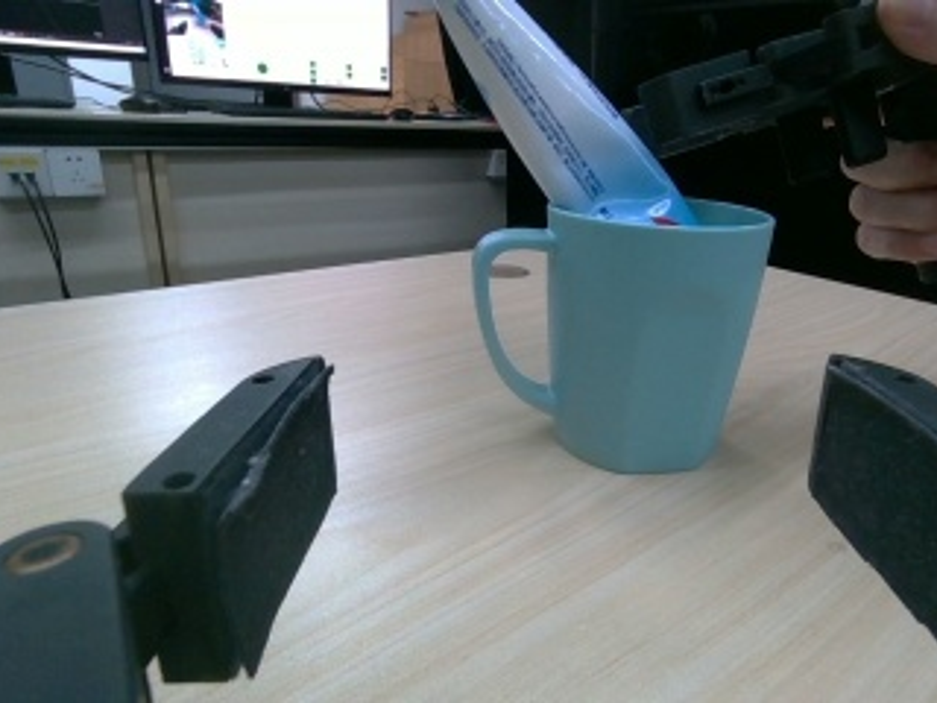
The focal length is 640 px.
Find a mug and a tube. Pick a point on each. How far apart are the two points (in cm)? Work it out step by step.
Mug: at (654, 285), depth ~ 22.6 cm
Tube: at (598, 171), depth ~ 24.5 cm
Gap in the image plane ~ 4.9 cm
Depth gap = 24.5 - 22.6 = 1.9 cm
Straight-line distance = sqrt(gap in the image plane**2 + depth gap**2) = sqrt(4.9**2 + 1.9**2) = 5.3 cm
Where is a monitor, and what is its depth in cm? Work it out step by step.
Position in the image: (273, 48)
Edge pixels: (156, 52), (390, 52)
Apparent span = 390 - 156 = 234 px
Actual span ~ 58.2 cm
Depth = focal length * actual span / apparent span = 640 * 58.2 / 234 = 159.2 cm
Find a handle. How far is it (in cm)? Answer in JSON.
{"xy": [537, 241], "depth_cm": 24.1}
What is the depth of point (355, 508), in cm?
22.6
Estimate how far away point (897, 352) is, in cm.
40.6
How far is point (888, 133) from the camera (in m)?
0.246
